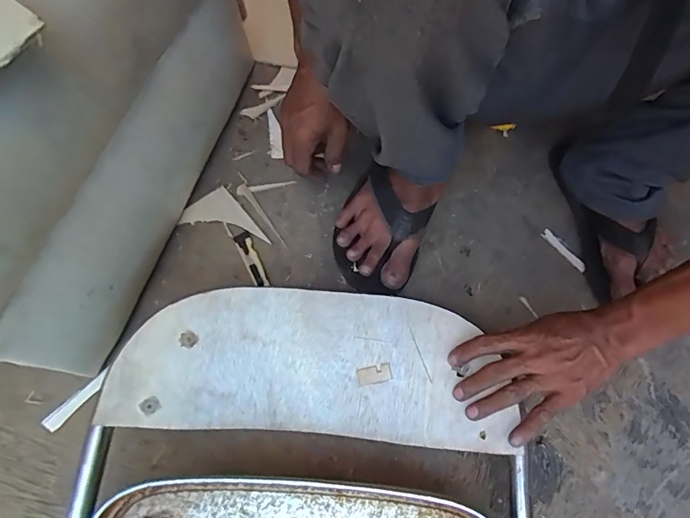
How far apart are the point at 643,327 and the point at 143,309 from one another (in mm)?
553

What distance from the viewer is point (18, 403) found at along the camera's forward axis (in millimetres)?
514

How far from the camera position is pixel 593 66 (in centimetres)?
39.3

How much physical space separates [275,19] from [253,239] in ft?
1.23

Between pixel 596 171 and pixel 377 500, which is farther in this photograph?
pixel 596 171

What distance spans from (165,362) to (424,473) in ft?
1.00

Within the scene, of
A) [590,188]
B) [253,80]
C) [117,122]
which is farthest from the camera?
[253,80]

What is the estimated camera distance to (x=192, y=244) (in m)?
0.59

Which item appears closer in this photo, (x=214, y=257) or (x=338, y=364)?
(x=338, y=364)

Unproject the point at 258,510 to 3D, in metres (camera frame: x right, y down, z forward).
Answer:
(-0.080, 0.235, 0.394)

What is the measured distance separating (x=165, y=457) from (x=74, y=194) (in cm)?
29.1

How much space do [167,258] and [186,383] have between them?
0.620ft

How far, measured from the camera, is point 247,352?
480 mm

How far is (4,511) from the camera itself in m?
0.46

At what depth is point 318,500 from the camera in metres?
0.40

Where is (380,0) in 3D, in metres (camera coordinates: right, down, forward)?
(0.016, -0.110, 0.184)

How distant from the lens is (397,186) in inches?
20.84

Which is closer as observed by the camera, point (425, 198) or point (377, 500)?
point (377, 500)

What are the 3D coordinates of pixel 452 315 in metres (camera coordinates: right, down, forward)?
(0.122, 0.063, 0.463)

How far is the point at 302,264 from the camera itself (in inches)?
22.36

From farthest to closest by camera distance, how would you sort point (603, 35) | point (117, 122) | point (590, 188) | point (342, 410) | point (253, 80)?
point (253, 80), point (590, 188), point (342, 410), point (117, 122), point (603, 35)

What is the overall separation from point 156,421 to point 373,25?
41.8cm

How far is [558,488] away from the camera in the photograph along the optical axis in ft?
1.48
